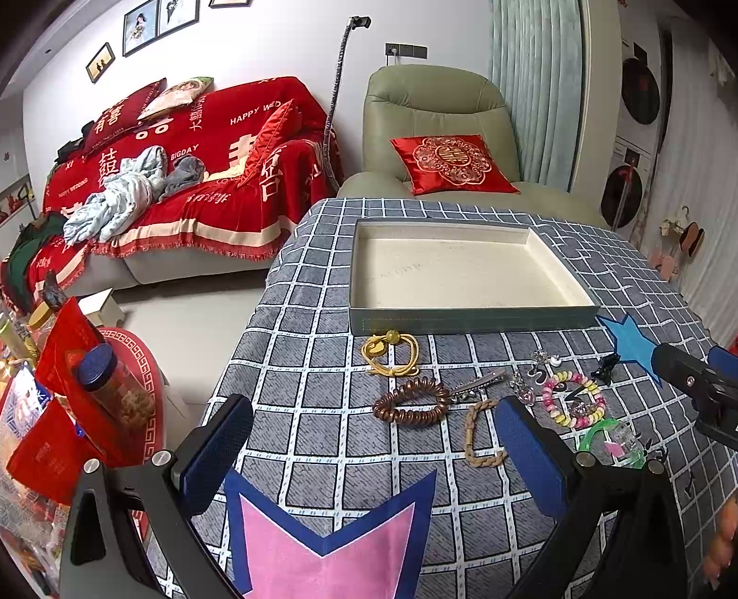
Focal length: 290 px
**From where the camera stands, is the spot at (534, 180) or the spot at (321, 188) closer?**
spot at (321, 188)

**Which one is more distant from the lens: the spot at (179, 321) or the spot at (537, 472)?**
spot at (179, 321)

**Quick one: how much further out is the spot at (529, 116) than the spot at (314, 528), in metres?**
0.94

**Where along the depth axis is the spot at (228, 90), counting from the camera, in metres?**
1.17

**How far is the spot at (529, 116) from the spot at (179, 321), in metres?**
1.96

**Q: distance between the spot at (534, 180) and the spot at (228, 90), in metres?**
1.72

